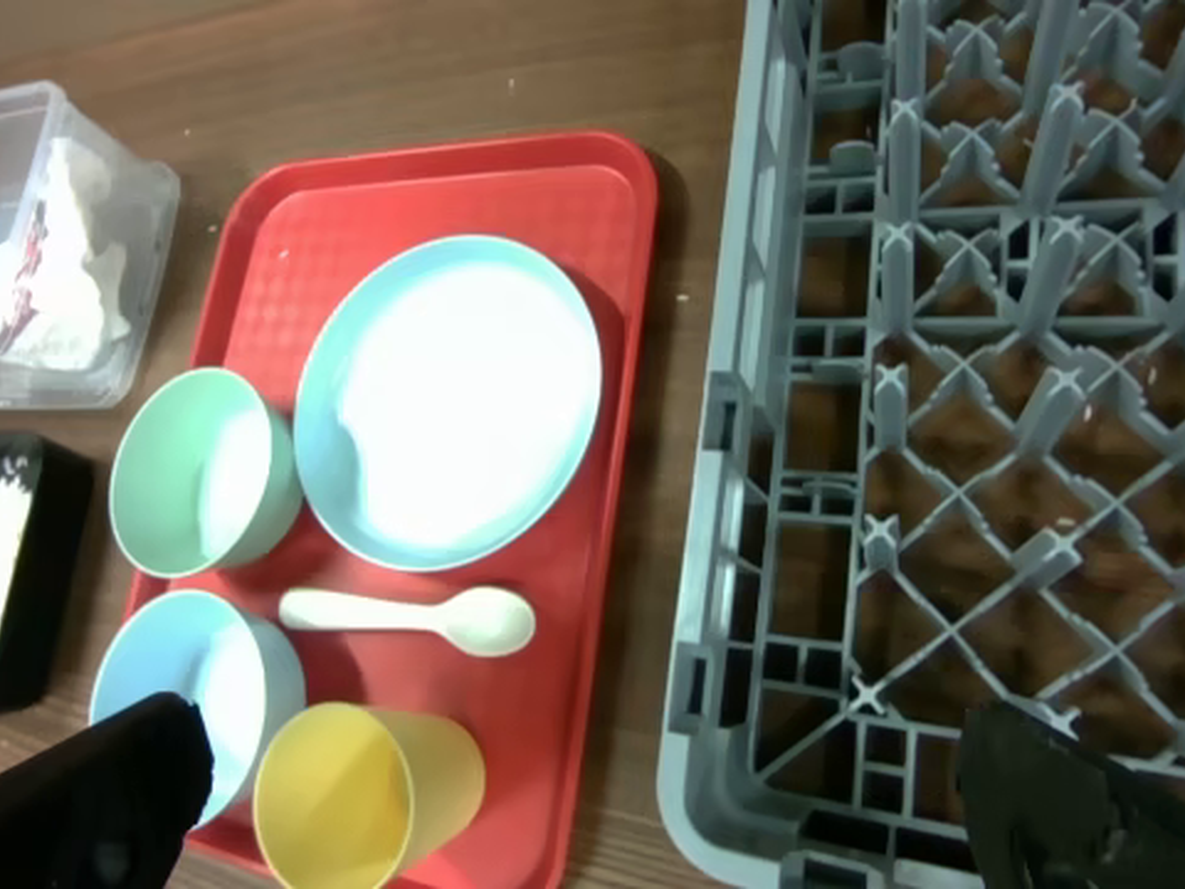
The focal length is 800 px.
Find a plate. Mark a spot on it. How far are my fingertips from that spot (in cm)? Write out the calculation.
Where the fingertips would meet: pixel (575, 736), depth ≈ 9.5 cm
Plate: pixel (450, 383), depth ≈ 44.2 cm
Ahead = object depth - fingertip depth = 44.2 - 9.5 = 34.7 cm
Right of the fingertips ≈ -7.0 cm
Down from the fingertips ≈ -6.7 cm
Straight-line distance = sqrt(ahead^2 + right^2 + down^2) = sqrt(34.7^2 + (-7.0)^2 + (-6.7)^2) = 36.0 cm
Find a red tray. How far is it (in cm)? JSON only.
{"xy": [554, 193], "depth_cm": 45.2}
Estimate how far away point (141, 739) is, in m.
0.082
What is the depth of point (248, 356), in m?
0.510
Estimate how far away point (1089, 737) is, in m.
0.293
